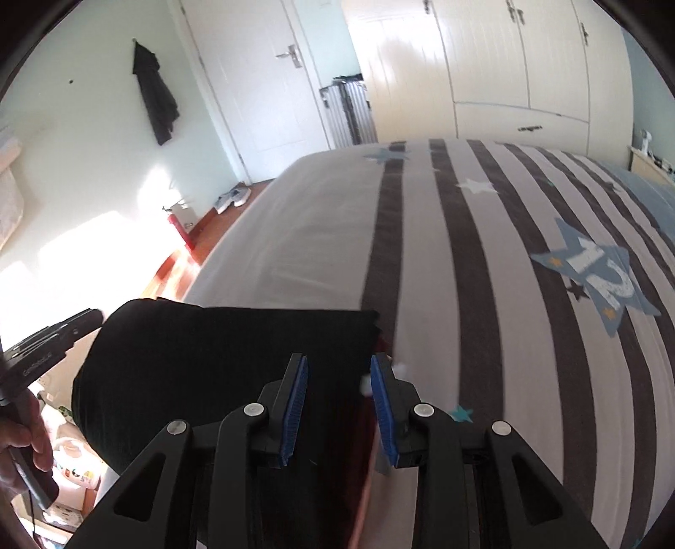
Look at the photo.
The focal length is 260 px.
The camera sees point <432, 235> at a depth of 311 mm.
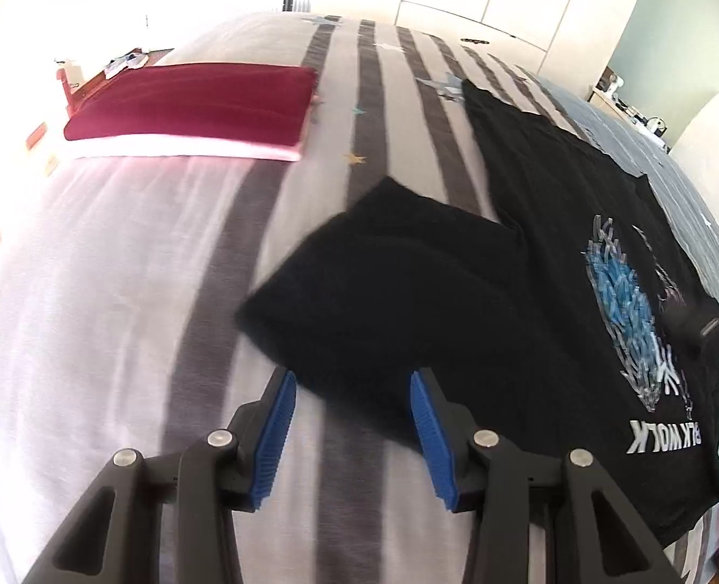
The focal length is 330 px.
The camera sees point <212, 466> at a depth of 65 mm.
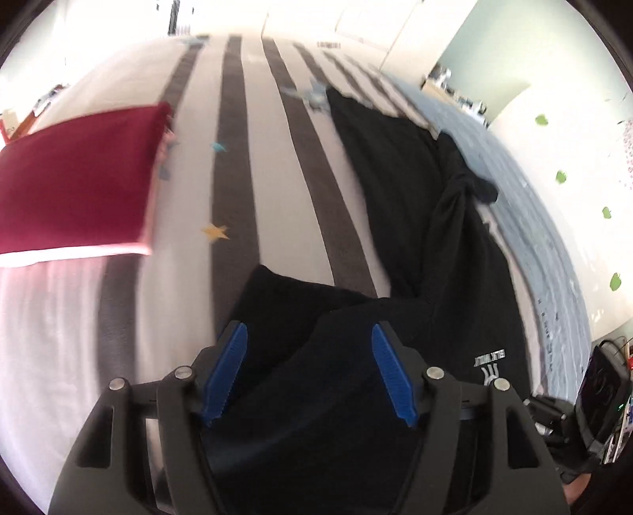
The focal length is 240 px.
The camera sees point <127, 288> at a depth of 143 mm.
